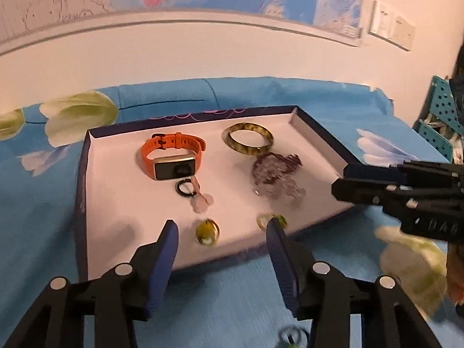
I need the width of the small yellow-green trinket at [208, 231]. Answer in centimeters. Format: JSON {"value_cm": 1.9}
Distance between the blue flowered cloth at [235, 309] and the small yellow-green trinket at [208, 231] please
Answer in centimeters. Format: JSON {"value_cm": 6.6}
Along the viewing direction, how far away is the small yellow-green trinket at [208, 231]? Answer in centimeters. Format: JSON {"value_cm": 18.2}
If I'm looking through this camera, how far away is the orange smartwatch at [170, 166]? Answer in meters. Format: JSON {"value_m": 0.221}
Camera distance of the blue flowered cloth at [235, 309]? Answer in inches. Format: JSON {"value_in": 5.6}
